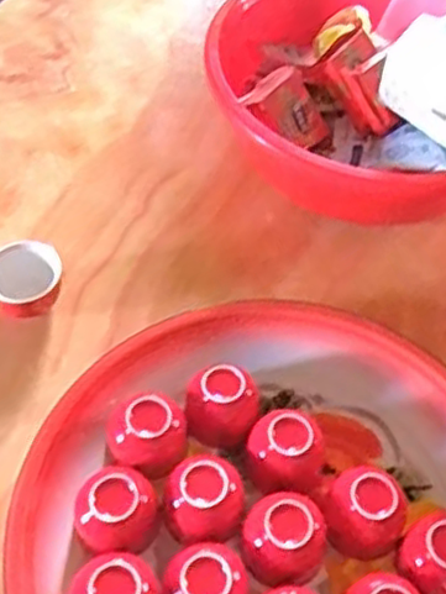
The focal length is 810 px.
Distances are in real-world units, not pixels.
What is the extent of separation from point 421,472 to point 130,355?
0.228 meters

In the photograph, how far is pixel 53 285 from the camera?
63.7 cm

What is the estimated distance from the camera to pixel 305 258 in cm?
69.5

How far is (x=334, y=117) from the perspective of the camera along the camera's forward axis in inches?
28.69

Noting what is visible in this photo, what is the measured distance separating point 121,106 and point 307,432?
404 millimetres

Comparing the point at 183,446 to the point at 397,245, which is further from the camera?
the point at 397,245

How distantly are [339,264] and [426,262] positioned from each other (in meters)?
0.079

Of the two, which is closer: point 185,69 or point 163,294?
point 163,294

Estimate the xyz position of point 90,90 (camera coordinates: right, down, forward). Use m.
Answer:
(-0.132, -0.207, 0.810)

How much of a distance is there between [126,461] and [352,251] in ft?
0.878

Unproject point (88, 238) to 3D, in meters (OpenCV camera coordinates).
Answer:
(-0.114, -0.050, 0.699)

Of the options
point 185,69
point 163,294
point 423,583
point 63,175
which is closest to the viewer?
point 423,583

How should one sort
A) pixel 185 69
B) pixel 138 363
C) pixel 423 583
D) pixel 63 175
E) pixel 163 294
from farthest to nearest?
pixel 185 69 → pixel 63 175 → pixel 163 294 → pixel 138 363 → pixel 423 583

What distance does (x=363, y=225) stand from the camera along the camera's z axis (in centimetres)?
71.5

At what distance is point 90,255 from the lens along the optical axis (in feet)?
2.271

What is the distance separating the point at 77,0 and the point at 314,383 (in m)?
0.542

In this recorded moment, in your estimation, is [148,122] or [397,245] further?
[148,122]

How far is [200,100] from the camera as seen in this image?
810 mm

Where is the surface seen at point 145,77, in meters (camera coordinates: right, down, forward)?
(-0.081, -0.228, 0.835)

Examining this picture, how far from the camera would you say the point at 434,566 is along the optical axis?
53.1 centimetres

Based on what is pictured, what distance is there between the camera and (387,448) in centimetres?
60.3

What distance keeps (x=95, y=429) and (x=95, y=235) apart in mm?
187

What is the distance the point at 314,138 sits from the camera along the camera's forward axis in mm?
694
